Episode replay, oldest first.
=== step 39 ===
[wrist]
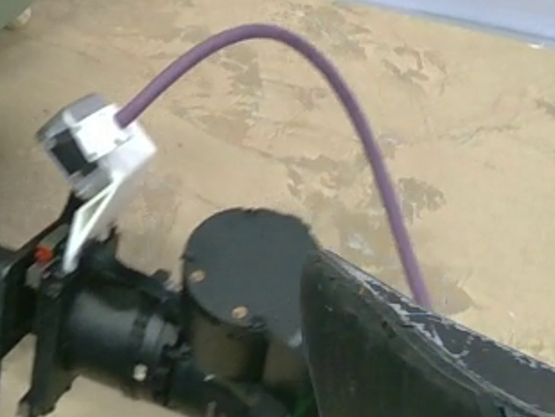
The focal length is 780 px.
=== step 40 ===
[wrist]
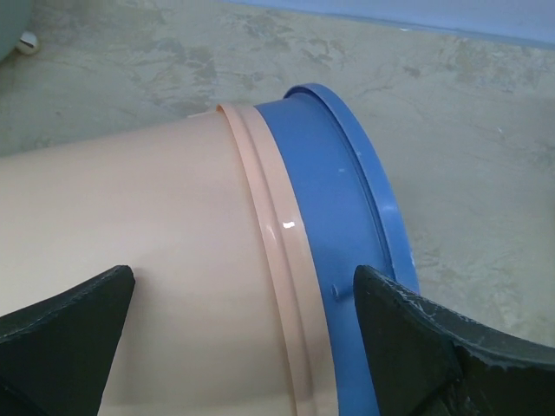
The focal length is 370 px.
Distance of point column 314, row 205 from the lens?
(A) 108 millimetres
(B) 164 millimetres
B
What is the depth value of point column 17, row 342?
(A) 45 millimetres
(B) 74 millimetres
B
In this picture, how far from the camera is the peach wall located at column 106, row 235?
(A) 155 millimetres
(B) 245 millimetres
A
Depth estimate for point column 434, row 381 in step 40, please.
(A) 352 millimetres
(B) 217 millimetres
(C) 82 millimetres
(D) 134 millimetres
C
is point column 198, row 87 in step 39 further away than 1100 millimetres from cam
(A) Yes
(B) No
B
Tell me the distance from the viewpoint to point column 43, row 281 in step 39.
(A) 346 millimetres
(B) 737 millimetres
A
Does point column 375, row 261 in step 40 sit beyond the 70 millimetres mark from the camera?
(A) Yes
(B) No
A
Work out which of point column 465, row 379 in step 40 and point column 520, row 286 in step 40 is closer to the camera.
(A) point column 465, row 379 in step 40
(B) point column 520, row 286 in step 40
A
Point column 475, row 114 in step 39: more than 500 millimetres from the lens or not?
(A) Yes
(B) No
A
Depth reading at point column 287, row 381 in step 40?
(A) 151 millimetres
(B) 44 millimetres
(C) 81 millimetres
A
